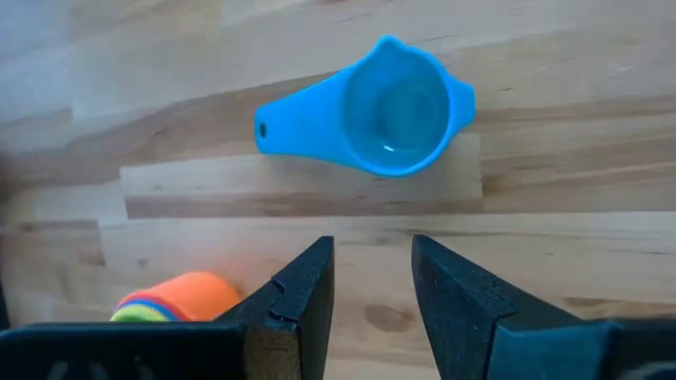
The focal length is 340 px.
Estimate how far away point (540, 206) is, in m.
0.173
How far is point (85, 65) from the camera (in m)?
0.282
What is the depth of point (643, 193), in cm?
15.7
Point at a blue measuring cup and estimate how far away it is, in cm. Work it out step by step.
Pixel: (376, 119)
Endpoints: (339, 72), (397, 175)
Span in pixels = √((397 - 339)² + (175 - 72)²) = 118 px
Physical span ≈ 6.0 cm
Depth = focal length · physical span / span in pixels = 340 · 6.0 / 118 = 17.3 cm
